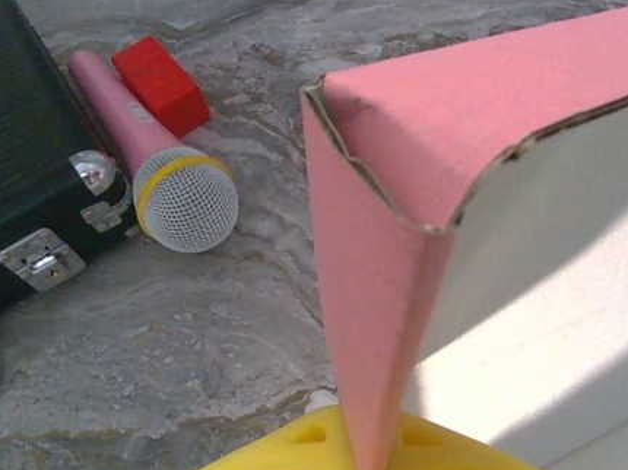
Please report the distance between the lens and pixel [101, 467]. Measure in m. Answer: 0.269 meters
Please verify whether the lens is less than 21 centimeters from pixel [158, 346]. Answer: No
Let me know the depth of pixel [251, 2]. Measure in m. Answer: 0.416 meters
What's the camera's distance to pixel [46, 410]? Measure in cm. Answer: 28.6 centimeters
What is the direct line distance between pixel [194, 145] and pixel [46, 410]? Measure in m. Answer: 0.167 meters
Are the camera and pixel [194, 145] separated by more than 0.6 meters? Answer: No
